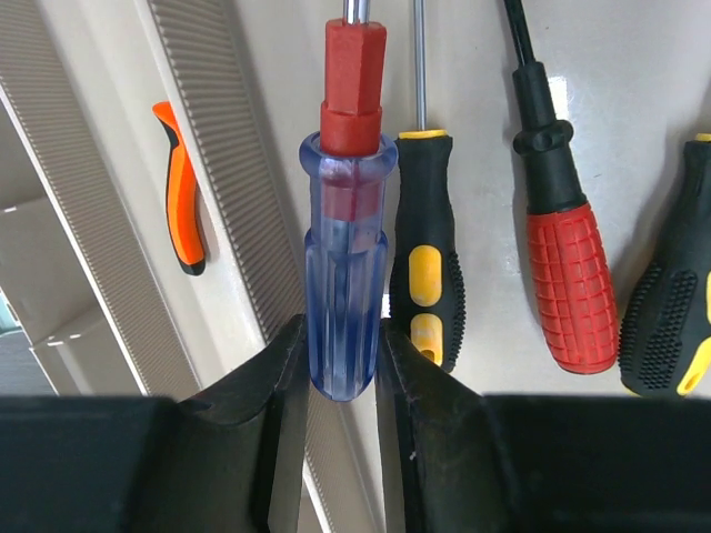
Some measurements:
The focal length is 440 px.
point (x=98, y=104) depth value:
22.9 centimetres
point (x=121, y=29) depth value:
21.2 centimetres
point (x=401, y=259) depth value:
14.9 centimetres
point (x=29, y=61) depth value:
20.6 centimetres
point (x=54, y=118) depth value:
21.5 centimetres
